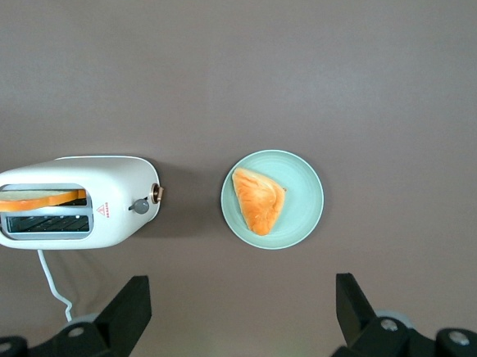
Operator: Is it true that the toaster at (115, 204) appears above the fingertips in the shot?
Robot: yep
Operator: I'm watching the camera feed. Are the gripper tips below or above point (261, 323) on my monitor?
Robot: above
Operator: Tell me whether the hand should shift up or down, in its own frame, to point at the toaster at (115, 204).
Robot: down
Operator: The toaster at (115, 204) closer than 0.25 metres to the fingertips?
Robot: nope
